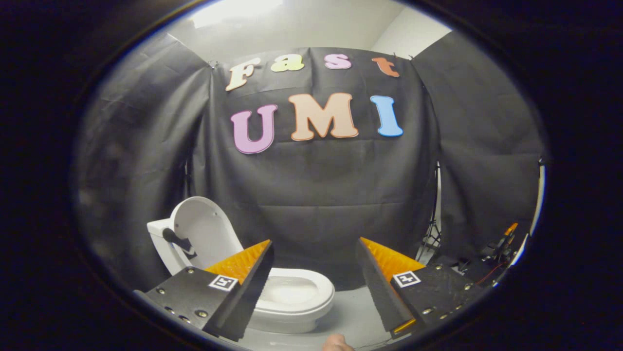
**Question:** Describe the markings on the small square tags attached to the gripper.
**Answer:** They are black-and-white square patterns, like printed fiducial markers.

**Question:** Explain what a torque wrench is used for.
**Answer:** A torque wrench is used to tighten a bolt or nut to a specific, measured amount of torque.

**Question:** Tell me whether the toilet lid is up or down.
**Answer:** The toilet lid is up.

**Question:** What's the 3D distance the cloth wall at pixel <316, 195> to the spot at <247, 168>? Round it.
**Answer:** About 43 cm

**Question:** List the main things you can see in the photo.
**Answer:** There is a white toilet, dark cloth hangings, colourful letters, and a pair of gripper jaws with orange parts.

